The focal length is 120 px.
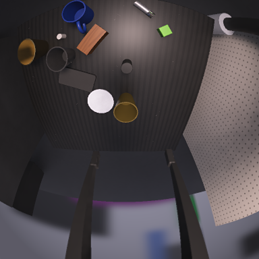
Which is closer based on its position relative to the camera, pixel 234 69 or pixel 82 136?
pixel 234 69

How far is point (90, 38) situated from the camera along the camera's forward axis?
0.781 ft

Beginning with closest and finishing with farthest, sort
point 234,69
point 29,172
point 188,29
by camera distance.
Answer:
point 188,29 → point 234,69 → point 29,172

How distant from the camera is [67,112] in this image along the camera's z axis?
0.454 metres

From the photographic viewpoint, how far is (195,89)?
0.390 metres

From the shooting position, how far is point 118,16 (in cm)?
22.9

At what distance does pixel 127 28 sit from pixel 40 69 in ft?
1.130

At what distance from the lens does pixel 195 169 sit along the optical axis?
2.223 m

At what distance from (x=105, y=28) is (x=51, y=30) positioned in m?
0.195

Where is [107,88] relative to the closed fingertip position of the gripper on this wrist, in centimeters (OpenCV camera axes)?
(-8.2, -17.0, 27.9)

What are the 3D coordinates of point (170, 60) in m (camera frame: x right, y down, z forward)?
(0.134, -0.231, 0.324)

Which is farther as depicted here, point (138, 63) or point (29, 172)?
point (29, 172)

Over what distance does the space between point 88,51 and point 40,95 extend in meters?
0.300

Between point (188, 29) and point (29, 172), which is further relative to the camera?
point (29, 172)

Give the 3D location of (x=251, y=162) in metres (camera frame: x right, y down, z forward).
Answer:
(0.397, 0.111, 0.218)

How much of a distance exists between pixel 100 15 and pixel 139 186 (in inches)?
117.73

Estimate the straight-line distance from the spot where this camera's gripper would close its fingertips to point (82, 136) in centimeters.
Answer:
49.2

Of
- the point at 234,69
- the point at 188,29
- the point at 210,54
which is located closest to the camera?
the point at 188,29

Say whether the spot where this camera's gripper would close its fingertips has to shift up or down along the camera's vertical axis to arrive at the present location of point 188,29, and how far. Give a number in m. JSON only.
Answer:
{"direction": "up", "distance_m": 0.349}

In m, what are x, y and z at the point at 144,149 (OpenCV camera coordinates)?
(0.082, 0.108, 0.620)

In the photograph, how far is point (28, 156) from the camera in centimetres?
52.7

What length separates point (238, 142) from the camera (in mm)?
290

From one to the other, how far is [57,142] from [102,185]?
92.77 inches

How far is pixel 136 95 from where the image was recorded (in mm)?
415

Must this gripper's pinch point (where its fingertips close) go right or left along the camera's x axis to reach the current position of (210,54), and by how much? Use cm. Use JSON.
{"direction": "right", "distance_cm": 39.4}

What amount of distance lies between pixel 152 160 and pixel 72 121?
1.593 meters

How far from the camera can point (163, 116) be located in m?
0.478
